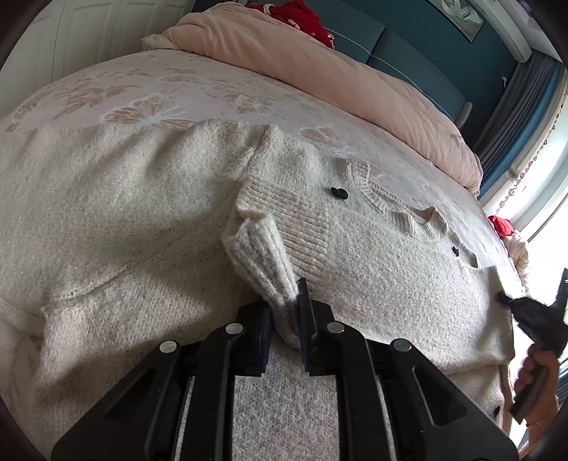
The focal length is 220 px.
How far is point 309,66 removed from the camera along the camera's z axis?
0.48 metres

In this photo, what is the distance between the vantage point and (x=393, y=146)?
53.3 centimetres

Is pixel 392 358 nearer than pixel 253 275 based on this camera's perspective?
Yes

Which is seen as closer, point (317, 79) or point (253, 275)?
point (253, 275)

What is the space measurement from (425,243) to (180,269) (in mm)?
256

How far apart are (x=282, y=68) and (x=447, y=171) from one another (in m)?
0.90

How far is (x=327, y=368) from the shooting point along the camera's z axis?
0.217 feet

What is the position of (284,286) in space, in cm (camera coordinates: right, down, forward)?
(0.1, 2.6, 10.1)

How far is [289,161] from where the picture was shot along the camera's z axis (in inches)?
7.28

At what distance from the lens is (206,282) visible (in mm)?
105

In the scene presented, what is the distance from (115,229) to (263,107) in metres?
0.29

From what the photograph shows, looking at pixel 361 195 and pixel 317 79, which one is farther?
pixel 317 79

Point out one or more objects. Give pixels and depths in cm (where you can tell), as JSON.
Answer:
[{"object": "collar", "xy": [398, 209], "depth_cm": 25.2}, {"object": "rolled pink duvet", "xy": [320, 71], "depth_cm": 49.4}, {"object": "teal headboard", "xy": [408, 50]}, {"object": "cream knitted sweater", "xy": [149, 199], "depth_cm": 11.6}]

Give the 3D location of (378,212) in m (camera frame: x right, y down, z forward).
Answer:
(0.102, -0.020, 0.217)

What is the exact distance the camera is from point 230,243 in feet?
0.33

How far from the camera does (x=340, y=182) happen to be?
0.22 metres

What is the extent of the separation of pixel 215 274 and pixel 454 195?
0.86 metres

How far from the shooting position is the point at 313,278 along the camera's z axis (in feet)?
0.42
